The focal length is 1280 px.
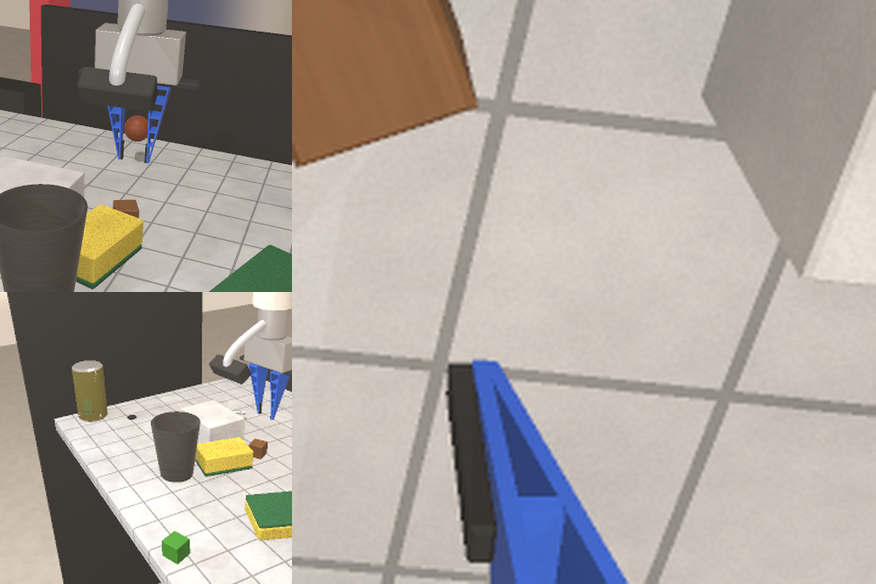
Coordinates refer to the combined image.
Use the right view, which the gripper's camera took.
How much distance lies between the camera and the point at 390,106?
16.6 cm

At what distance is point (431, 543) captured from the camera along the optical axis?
0.832 ft

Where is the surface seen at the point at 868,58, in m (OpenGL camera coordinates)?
(0.032, 0.027, -0.153)

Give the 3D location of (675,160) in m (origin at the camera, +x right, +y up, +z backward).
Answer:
(0.014, 0.021, -0.210)

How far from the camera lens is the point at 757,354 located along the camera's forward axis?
0.237 m

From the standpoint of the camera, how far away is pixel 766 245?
223mm

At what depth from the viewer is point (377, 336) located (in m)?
0.221

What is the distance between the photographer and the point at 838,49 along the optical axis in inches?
6.29

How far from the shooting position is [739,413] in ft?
0.805

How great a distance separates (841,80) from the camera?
158mm

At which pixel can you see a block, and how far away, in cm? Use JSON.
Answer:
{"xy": [347, 22], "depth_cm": 15.7}
